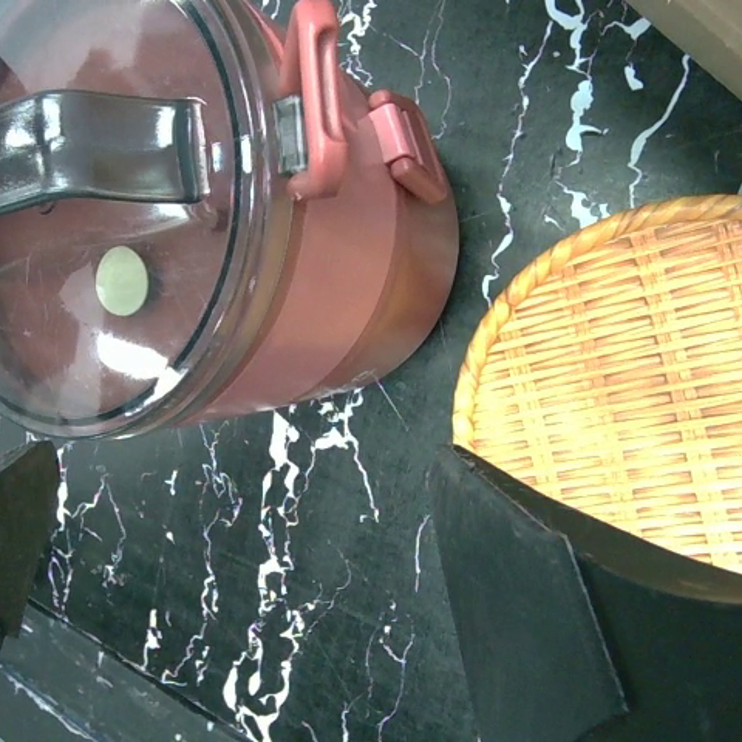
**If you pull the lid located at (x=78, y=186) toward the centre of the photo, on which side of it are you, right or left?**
right

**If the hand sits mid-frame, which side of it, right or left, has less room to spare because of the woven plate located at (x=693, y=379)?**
right

